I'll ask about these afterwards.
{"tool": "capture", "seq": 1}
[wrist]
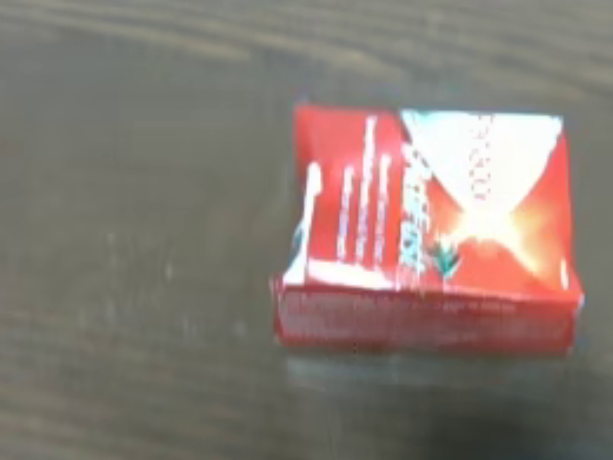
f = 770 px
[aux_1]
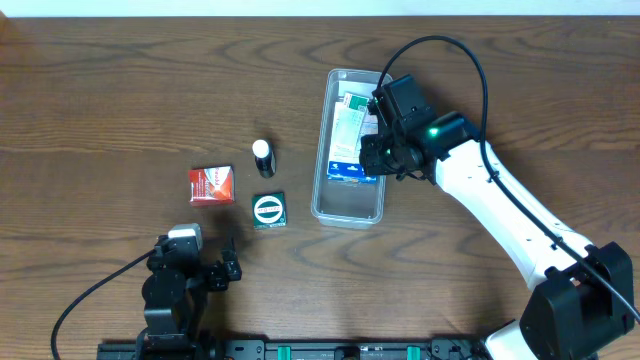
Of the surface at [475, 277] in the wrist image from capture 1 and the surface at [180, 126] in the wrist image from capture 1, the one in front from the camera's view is the surface at [475, 277] in the wrist image from capture 1.
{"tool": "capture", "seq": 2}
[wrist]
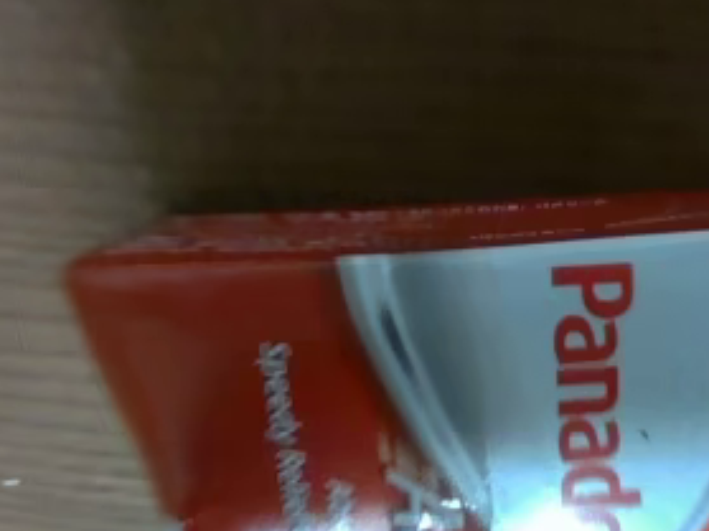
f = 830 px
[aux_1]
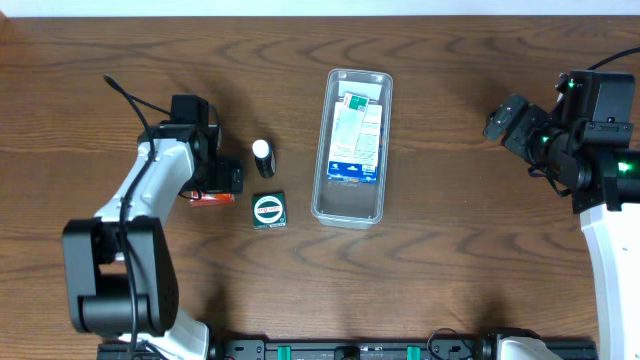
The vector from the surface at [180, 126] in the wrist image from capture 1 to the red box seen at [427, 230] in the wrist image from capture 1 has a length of 5 inches.
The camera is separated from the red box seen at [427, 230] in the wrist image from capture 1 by 8 inches.
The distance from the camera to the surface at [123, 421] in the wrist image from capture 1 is 9 inches.
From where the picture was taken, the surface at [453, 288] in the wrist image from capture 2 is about 3 inches away.
